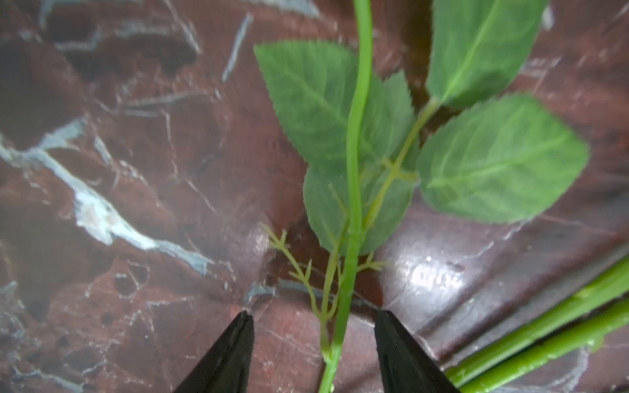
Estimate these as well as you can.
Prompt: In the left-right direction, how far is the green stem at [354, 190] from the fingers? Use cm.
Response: 1.5 cm right

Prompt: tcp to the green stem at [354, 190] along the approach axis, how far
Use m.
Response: 0.011 m

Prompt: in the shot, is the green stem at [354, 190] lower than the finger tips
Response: no

